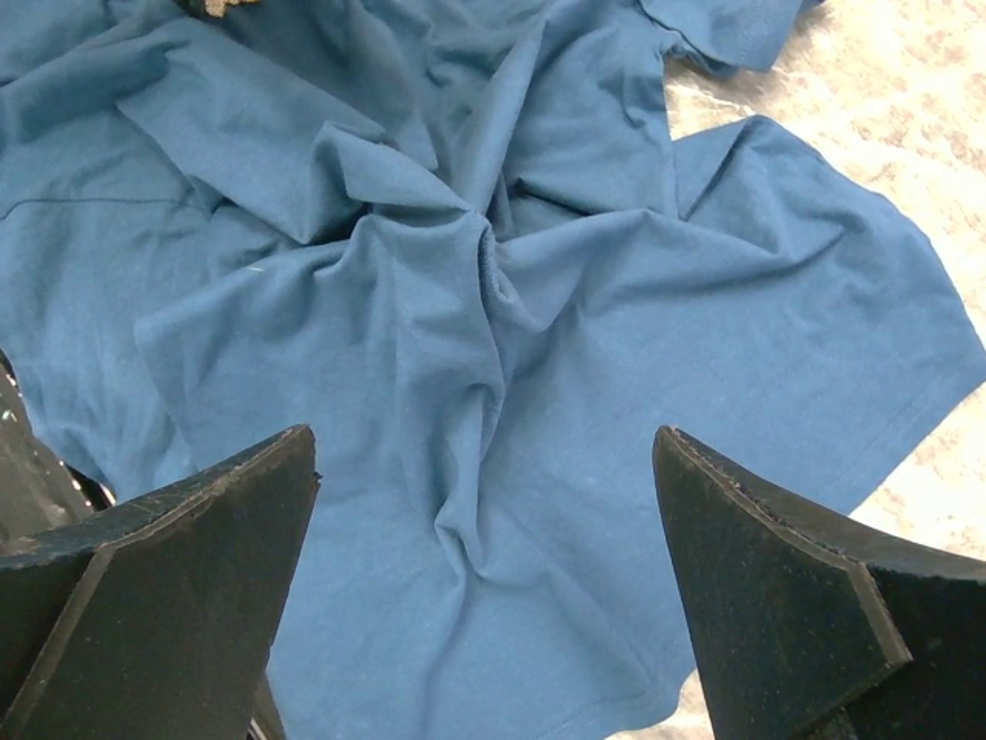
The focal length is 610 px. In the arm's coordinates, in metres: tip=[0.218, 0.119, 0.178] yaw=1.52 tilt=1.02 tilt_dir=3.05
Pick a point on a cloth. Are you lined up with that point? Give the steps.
Cloth: pixel (416, 230)
Spot straight below the gripper: (475, 447)
Offset right in the image ≈ -0.024 m
Offset up in the image ≈ 0.082 m
Image right, in the arm's axes = (cos(yaw), sin(yaw)) = (cos(1.52), sin(1.52)) = (0.051, 0.999)
Image up, in the arm's axes = (-sin(yaw), cos(yaw)) = (-0.999, 0.051)
Move = offset right * image right + offset up * image up = -0.024 * (0.051, 0.999) + 0.082 * (-0.999, 0.051) = (-0.083, -0.020) m
Goal = tip + move = (0.218, 0.119) + (-0.083, -0.020) = (0.135, 0.099) m
Distance to move = sqrt((-0.083)^2 + (-0.020)^2) = 0.085 m
Lined up (within 0.02 m)? 0.085 >= 0.02, so no
